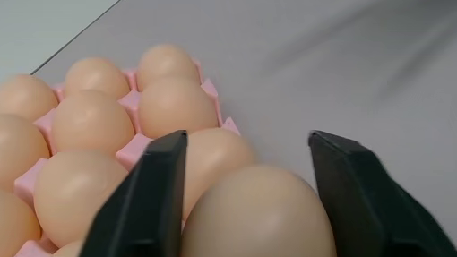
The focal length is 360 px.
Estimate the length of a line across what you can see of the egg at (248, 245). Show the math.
Actual span ≈ 3.3 cm
Edges: (182, 240), (335, 253)
Span in pixels = sqrt((335 - 182)^2 + (253 - 240)^2) = 154 px
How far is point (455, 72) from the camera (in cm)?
23.5
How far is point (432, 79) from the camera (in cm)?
23.1
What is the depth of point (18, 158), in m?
0.158
